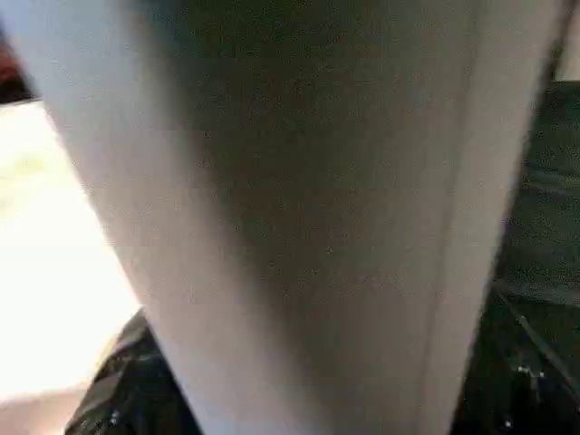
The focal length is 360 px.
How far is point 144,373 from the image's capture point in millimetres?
59

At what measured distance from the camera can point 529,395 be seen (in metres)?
0.06

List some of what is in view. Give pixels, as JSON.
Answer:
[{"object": "leg", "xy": [299, 207]}]

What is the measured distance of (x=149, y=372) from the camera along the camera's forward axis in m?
0.06
